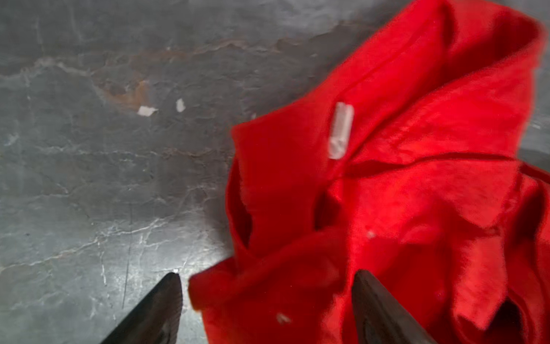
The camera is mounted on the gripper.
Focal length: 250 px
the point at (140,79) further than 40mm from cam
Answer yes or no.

Yes

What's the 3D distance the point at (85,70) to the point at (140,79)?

2.0cm

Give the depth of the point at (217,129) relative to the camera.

11.4cm

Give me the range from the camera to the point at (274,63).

11.3cm

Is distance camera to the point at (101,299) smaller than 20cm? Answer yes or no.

Yes

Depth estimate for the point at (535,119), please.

16.5cm

